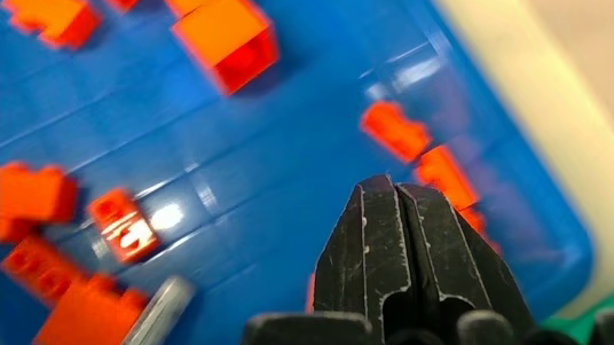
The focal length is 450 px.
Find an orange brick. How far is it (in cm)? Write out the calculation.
Pixel: (89, 321)
Endpoints: (59, 301), (122, 341)
Span in pixels = √((122 - 59)² + (341 - 301)²) = 75 px
True span ≈ 2.8 cm
Depth = focal length · true span / span in pixels = 450 · 2.8 / 75 = 16.8 cm
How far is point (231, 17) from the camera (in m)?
0.190
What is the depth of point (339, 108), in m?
0.211
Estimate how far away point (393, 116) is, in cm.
20.4
